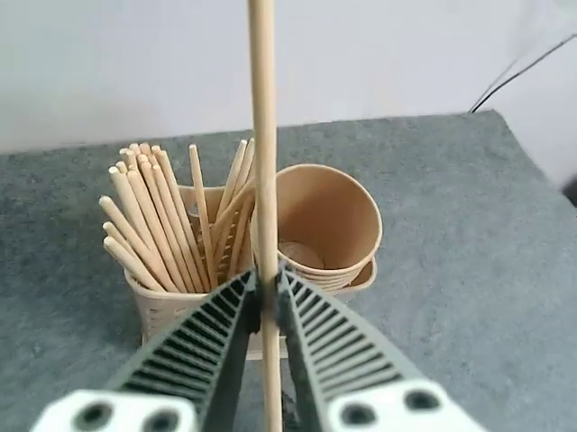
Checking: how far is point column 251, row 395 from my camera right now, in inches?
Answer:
13.5 in
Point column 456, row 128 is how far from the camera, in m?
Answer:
0.624 m
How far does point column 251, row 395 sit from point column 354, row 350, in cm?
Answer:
28.3 cm
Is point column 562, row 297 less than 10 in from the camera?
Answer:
no
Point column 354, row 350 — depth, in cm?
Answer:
9.1 cm
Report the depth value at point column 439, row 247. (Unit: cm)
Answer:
48.0 cm
